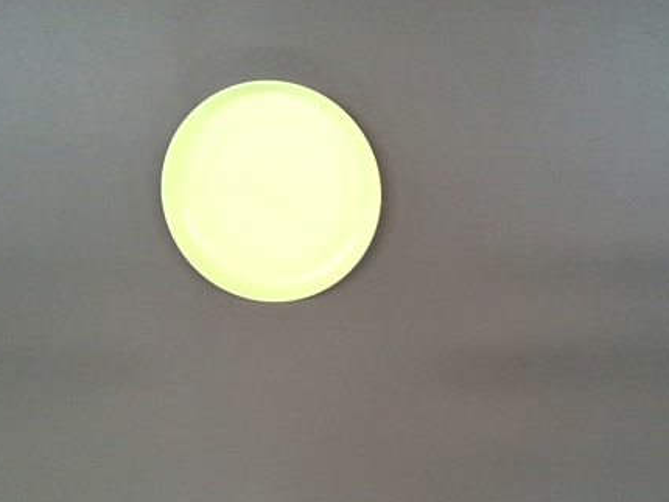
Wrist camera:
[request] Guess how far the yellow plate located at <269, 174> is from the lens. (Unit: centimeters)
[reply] About 51.4 centimeters.
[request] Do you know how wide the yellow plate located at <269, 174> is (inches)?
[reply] About 7.2 inches.
